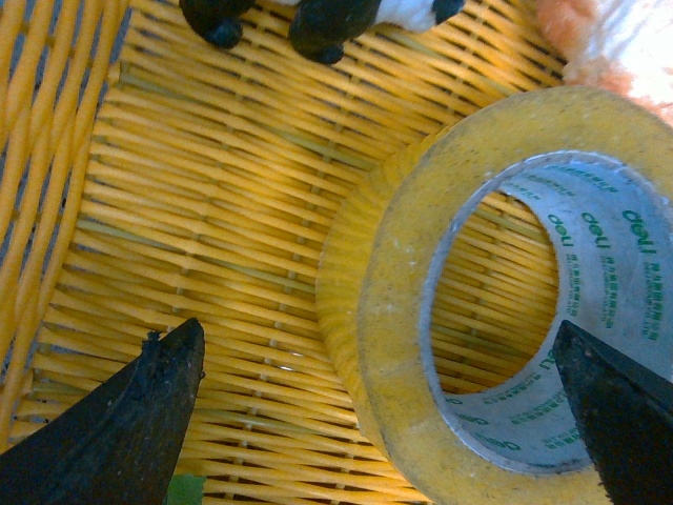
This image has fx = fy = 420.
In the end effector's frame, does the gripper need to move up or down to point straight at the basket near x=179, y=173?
up
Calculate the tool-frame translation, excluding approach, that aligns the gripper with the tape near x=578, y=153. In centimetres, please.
4.8cm right, 3.9cm up
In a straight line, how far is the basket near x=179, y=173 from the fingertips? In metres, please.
0.075m
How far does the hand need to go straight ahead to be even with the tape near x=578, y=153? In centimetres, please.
2.0cm
